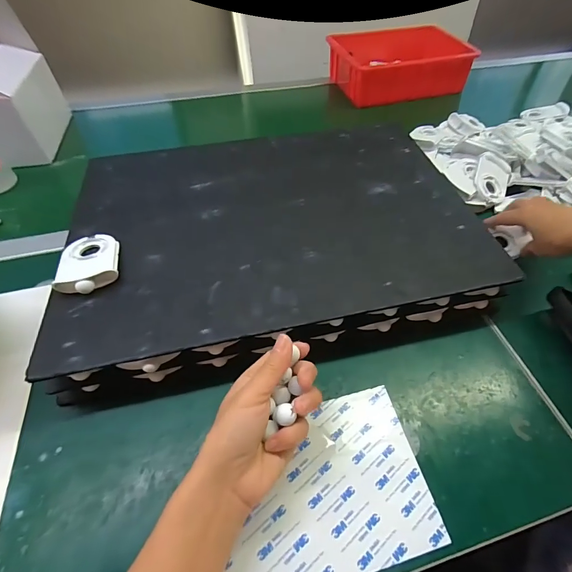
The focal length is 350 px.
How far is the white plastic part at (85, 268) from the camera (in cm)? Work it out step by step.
Edges: (55, 273), (118, 273)
True size ≈ 6.8 cm
Size in the image = 118 - 55 = 63 px
Depth = focal length · true size / size in the image = 350 · 6.8 / 63 = 37.8 cm
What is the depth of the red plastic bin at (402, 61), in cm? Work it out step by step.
Edges: (329, 69), (479, 54)
True size ≈ 35.9 cm
Size in the image = √((479 - 329)² + (69 - 54)²) = 151 px
Depth = focal length · true size / size in the image = 350 · 35.9 / 151 = 83.2 cm
